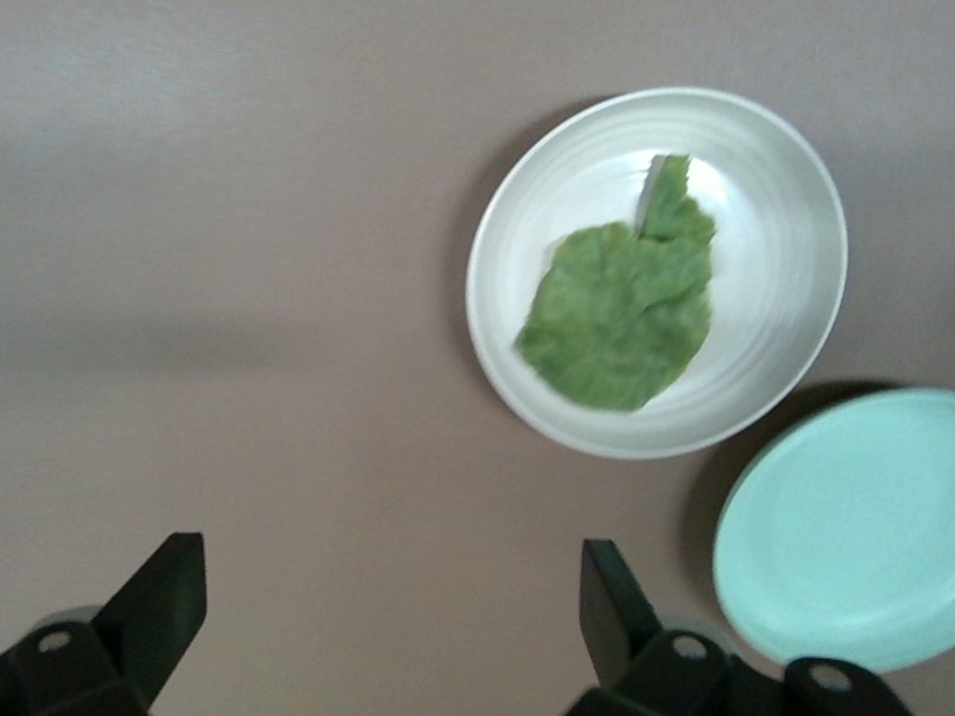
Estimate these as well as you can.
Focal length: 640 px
Operator: What width must the gripper clear to close on the wrinkled green lettuce in inches?
Robot: 4.6 inches
Operator: How far from the camera would you say the wrinkled green lettuce is in inches?
Robot: 13.7 inches
Operator: How far away does the pale mint-green plate at (x=837, y=527) sit from the point where this was shot in inches?
Robot: 15.6 inches
